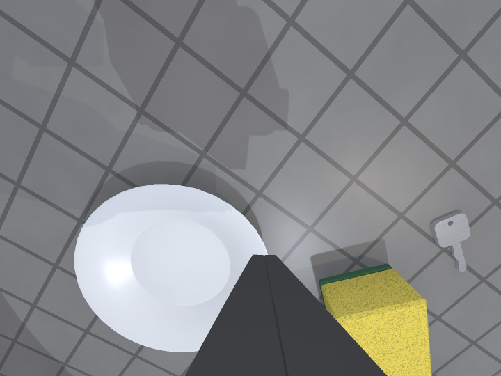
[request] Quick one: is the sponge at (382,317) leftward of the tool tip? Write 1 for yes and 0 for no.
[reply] 0
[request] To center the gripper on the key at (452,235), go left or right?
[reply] I'd say right.
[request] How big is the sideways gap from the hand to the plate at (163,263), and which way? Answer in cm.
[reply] That's 7.7 cm to the left.
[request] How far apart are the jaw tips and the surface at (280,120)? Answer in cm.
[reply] About 9.3 cm straight-line.
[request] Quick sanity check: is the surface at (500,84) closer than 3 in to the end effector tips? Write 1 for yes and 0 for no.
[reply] 0
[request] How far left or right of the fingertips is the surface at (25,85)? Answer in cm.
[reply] From here, 15.5 cm to the left.
